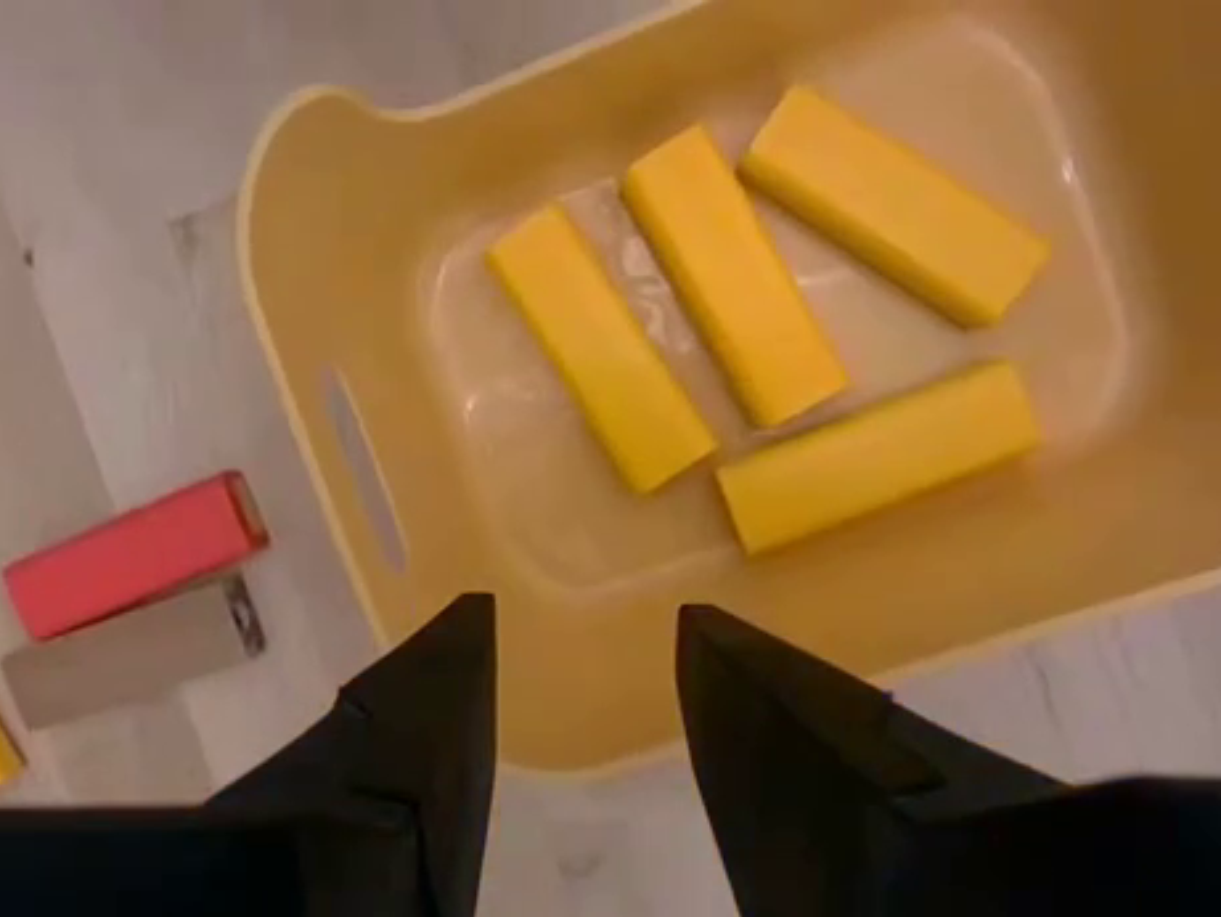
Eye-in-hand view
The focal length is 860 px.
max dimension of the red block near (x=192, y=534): 0.077 m.
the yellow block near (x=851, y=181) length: 0.073 m.
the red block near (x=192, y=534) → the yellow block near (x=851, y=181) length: 0.196 m.
